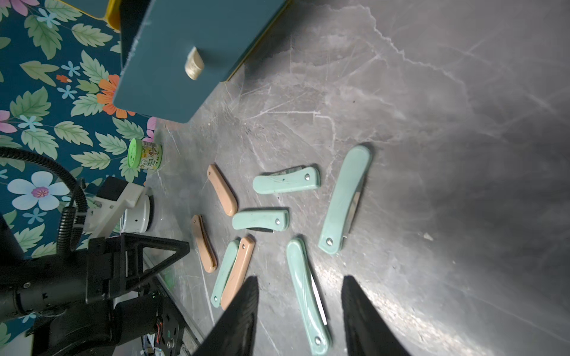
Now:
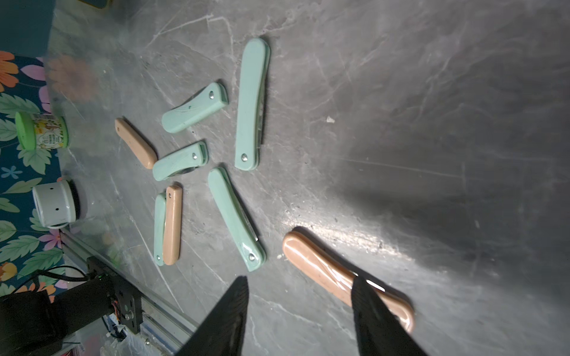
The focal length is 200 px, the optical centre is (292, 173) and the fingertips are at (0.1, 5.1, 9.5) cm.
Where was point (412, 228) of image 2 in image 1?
out of view
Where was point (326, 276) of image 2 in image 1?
out of view
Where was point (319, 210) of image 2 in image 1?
[403, 320]
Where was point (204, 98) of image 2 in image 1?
[299, 177]
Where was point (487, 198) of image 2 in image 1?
out of view
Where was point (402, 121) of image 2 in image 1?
[514, 266]
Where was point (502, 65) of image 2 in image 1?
out of view
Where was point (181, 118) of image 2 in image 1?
[273, 186]
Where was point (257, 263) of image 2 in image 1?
[322, 349]
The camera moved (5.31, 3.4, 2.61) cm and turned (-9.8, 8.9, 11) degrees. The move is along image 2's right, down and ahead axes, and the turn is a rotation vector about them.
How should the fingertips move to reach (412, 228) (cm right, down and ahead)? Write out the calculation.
In image 1: out of view, so can't triangulate
Estimated depth ≈ 12.2 cm
Right of the camera ≈ 7.3 cm
Down from the camera ≈ 3.1 cm
From the fingertips = (right, down, depth) - fingertips = (7.3, 3.1, 12.2) - (0.1, 5.1, 9.5) = (7.2, -2.0, 2.7) cm
Between the fingers? no
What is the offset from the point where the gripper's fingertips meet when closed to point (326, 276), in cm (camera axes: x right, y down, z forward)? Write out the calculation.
In image 1: out of view, so can't triangulate
Estimated depth ≈ 14.3 cm
Right of the camera ≈ 2.4 cm
Down from the camera ≈ 6.9 cm
From the fingertips = (right, down, depth) - fingertips = (2.4, 6.9, 14.3) - (0.1, 5.1, 9.5) = (2.3, 1.8, 4.8) cm
Between the fingers? no
